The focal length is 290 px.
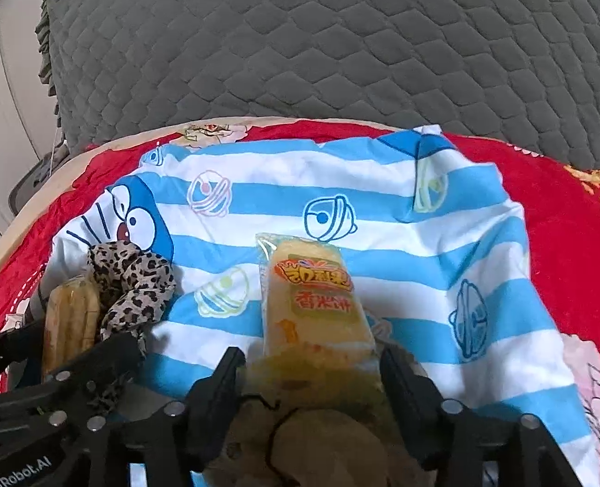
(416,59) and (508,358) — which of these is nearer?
(508,358)

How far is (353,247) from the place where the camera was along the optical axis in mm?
173

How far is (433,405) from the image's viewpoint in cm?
6.6

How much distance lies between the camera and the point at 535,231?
0.163 metres

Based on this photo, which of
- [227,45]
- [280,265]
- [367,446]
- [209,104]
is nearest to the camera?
[367,446]

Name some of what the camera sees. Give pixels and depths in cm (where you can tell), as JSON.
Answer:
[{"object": "red flowered blanket", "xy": [595, 233]}, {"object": "grey quilted cushion", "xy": [364, 39], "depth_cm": 29.7}, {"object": "beige scrunchie", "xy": [318, 460], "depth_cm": 6.5}]

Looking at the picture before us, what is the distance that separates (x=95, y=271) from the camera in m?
0.147

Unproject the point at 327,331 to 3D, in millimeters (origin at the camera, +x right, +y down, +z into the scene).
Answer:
(10, 33, 103)

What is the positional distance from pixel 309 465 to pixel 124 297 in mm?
129

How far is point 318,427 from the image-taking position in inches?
2.90

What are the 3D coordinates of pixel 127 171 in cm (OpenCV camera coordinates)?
(-21.4, -9.5, 29.9)

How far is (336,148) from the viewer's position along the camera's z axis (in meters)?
0.173

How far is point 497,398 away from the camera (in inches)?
2.95

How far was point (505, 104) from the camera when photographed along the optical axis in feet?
0.930

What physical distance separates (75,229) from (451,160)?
10.39 inches

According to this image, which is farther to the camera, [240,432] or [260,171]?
[260,171]

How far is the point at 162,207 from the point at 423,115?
340mm

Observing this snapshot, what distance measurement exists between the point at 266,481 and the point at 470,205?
151 millimetres
